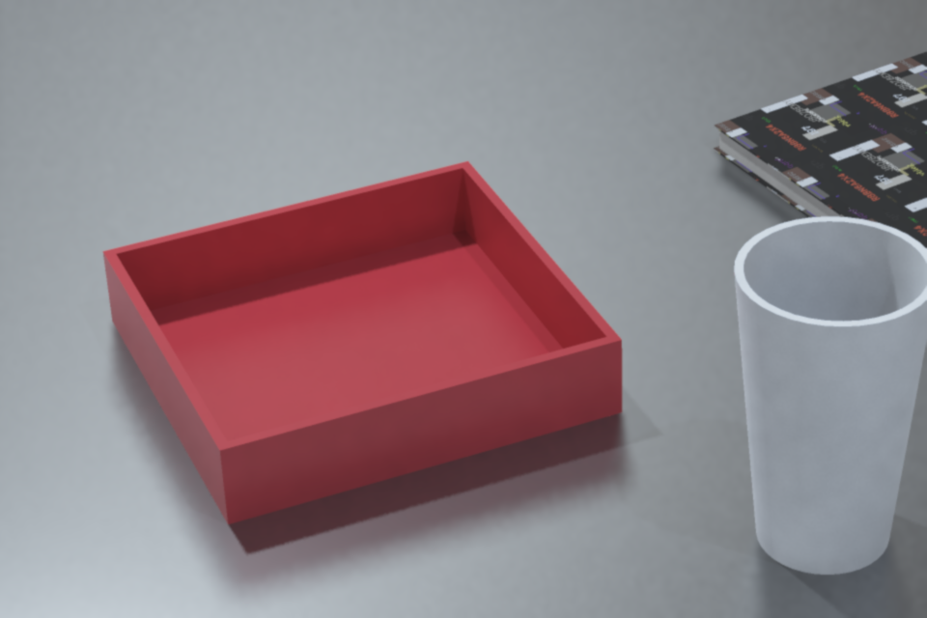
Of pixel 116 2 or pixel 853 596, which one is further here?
pixel 116 2

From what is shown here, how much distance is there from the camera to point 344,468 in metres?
0.95

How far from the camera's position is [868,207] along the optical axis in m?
1.08

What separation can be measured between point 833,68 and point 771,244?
34.1cm

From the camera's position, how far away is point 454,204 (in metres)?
1.08

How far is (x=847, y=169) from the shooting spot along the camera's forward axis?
1104mm

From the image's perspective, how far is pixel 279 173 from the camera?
1.14 m

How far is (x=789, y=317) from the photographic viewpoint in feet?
2.75

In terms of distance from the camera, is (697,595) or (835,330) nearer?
(835,330)

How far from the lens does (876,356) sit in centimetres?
84.3

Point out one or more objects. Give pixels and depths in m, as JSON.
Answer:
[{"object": "cup", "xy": [829, 383], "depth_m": 0.849}]

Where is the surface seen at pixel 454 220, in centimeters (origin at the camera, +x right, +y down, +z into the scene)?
(-0.4, -3.7, 108.9)

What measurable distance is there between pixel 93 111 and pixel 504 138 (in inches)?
7.56

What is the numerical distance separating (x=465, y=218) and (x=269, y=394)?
137 mm

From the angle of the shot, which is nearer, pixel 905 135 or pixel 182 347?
pixel 182 347

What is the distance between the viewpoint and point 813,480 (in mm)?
876

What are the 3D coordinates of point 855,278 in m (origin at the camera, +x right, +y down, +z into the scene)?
(0.134, -0.010, 0.894)

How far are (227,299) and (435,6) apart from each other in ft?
0.89
